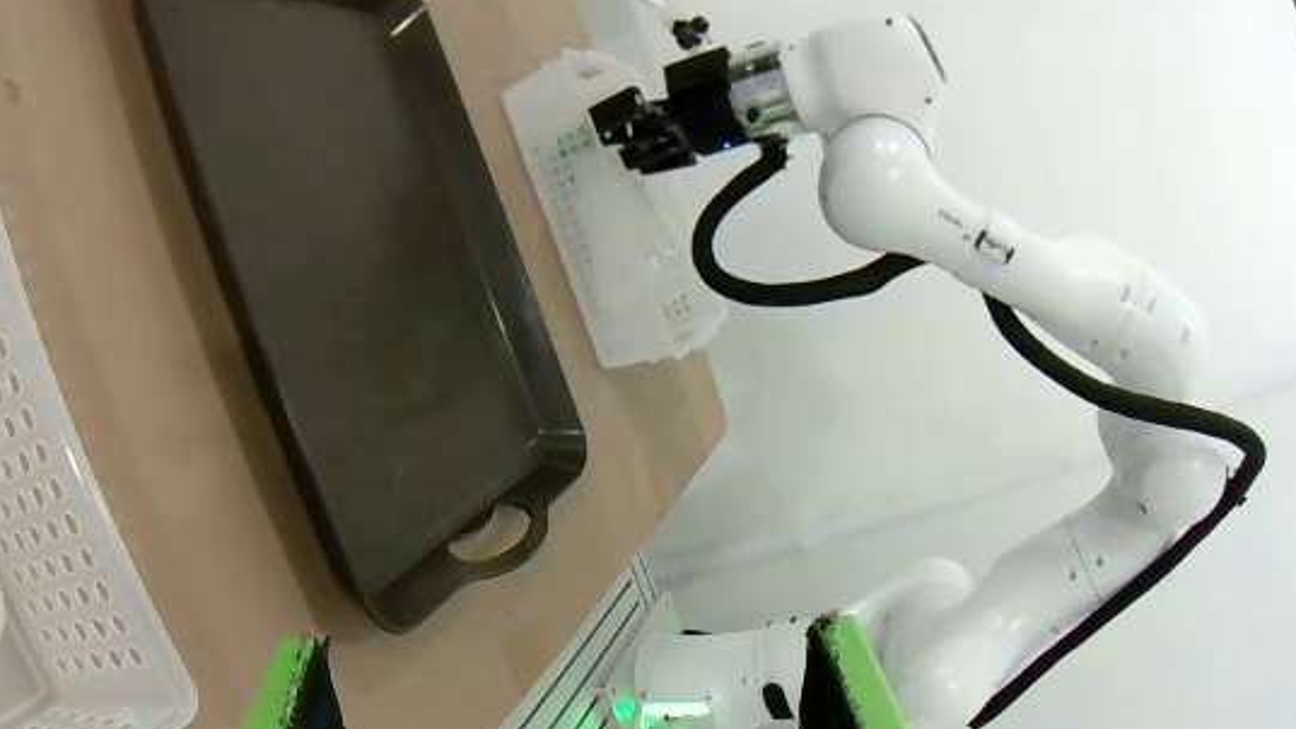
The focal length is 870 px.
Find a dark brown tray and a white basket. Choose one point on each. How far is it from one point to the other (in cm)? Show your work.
Dark brown tray: at (358, 235), depth ~ 51.6 cm
White basket: at (621, 232), depth ~ 74.7 cm
Difference in the image plane ~ 18.6 cm
Depth difference = 74.7 - 51.6 = 23.1 cm
Distance = sqrt(difference in the image plane**2 + depth difference**2) = sqrt(18.6**2 + 23.1**2) = 29.7 cm
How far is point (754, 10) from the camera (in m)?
1.45
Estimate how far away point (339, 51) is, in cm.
54.4
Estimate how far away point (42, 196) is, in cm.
32.8
